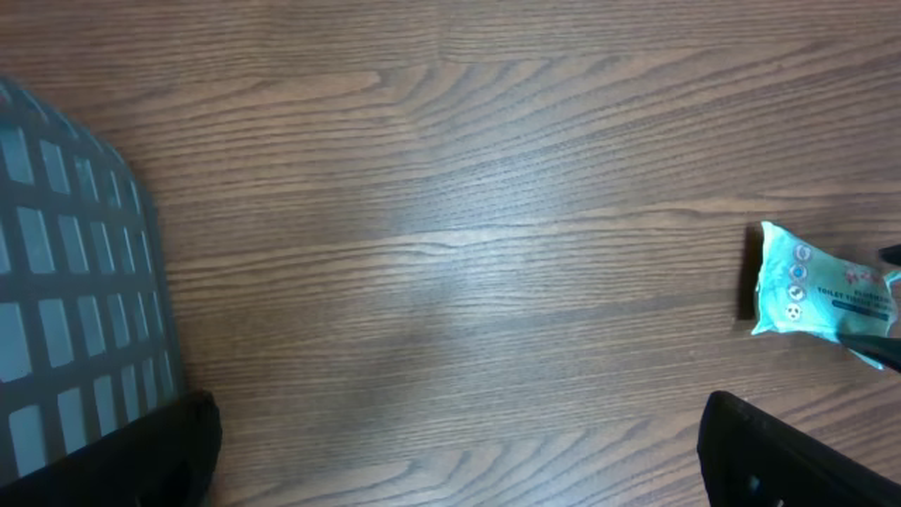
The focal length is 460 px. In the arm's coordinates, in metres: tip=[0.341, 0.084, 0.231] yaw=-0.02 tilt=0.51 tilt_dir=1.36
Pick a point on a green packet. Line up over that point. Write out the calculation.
Green packet: at (824, 295)
Going straight down, the gripper lands at: (414, 316)
Error right in the picture ≈ 0.305 m
Error up in the picture ≈ 0.019 m
Picture right, in the arm's axes = (cos(yaw), sin(yaw)) = (cos(-0.02), sin(-0.02)) = (1.000, -0.020)
Picture up, in the arm's axes = (-sin(yaw), cos(yaw)) = (0.020, 1.000)
Move = error right × picture right + error up × picture up = 0.305 × (1.000, -0.020) + 0.019 × (0.020, 1.000) = (0.305, 0.013) m
Goal = tip + move = (0.341, 0.084) + (0.305, 0.013) = (0.646, 0.097) m
Length of the move = √(0.305² + 0.013²) = 0.305 m
Already lined up (within 0.02 m)? 0.305 ≥ 0.02, so no
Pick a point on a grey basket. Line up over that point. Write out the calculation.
Grey basket: at (89, 342)
Going straight down, the gripper lands at: (414, 316)
Error right in the picture ≈ -0.146 m
Error up in the picture ≈ -0.002 m
Picture right, in the arm's axes = (cos(yaw), sin(yaw)) = (cos(-0.02), sin(-0.02)) = (1.000, -0.020)
Picture up, in the arm's axes = (-sin(yaw), cos(yaw)) = (0.020, 1.000)
Move = error right × picture right + error up × picture up = -0.146 × (1.000, -0.020) + (-0.002) × (0.020, 1.000) = (-0.146, 0.001) m
Goal = tip + move = (0.341, 0.084) + (-0.146, 0.001) = (0.195, 0.085) m
Length of the move = √((-0.146)² + 0.001²) = 0.146 m
Already lined up (within 0.02 m)? 0.146 ≥ 0.02, so no
